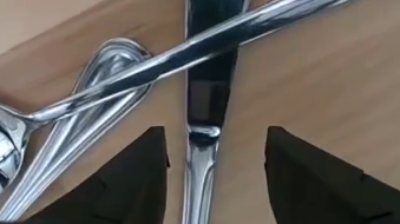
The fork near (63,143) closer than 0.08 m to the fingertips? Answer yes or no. yes
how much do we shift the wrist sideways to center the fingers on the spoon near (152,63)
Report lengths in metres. left 0.018 m
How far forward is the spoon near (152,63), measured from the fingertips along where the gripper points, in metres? 0.021 m
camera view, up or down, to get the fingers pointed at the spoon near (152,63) up
